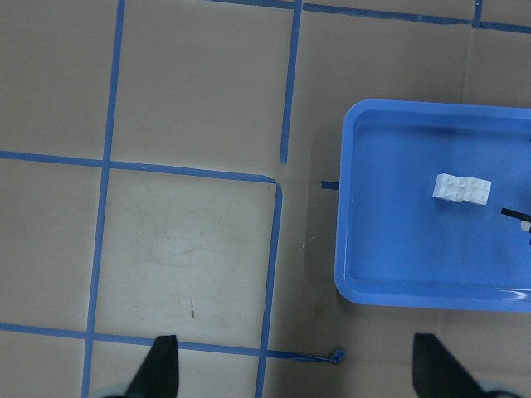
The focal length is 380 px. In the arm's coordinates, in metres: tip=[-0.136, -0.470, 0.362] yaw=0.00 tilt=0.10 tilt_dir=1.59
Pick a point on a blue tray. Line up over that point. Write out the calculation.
Blue tray: at (413, 249)
Spot straight below the gripper: (277, 240)
Offset right in the image ≈ 0.186 m
Offset up in the image ≈ -0.013 m
Image right, in the arm's axes = (cos(yaw), sin(yaw)) = (cos(0.00), sin(0.00)) = (1.000, 0.000)
Image up, in the arm's axes = (-sin(yaw), cos(yaw)) = (0.000, 1.000)
Move = offset right × image right + offset up × image up = 0.186 × (1.000, 0.000) + (-0.013) × (0.000, 1.000) = (0.186, -0.013) m
Target = tip + move = (-0.136, -0.470) + (0.186, -0.013) = (0.050, -0.483) m
Distance to move = √(0.186² + (-0.013)²) = 0.186 m
Lined up to begin with (within 0.02 m)? 0.186 ≥ 0.02, so no
